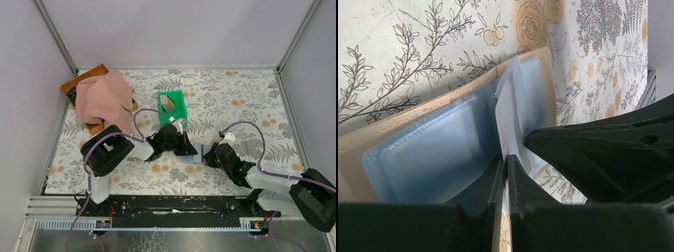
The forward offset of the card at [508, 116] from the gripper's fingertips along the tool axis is 2.0 centimetres.
